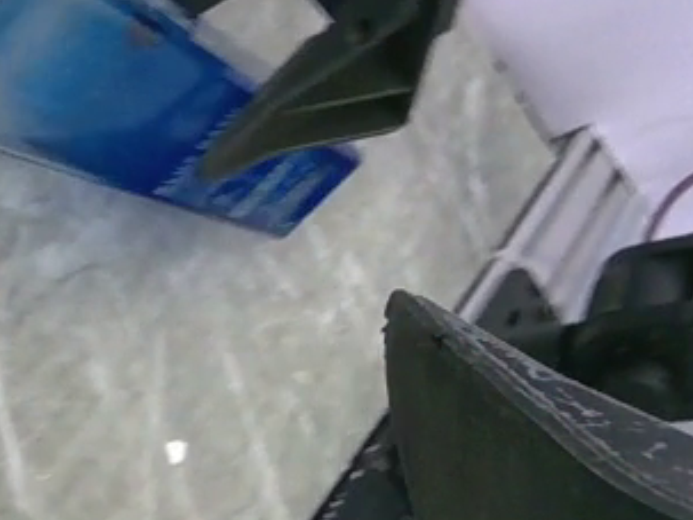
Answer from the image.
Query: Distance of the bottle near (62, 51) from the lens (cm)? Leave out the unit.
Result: 27.9
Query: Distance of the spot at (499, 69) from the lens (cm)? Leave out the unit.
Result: 75.6
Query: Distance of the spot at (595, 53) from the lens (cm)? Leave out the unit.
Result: 78.3
